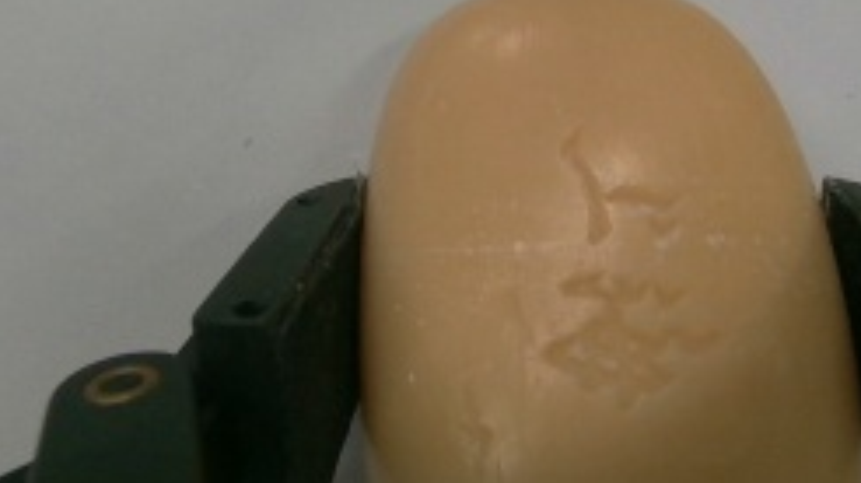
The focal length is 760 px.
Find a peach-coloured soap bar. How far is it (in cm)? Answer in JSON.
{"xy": [614, 425], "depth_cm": 6.8}
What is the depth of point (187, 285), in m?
0.107
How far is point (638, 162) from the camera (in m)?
0.080
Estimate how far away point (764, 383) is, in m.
0.072
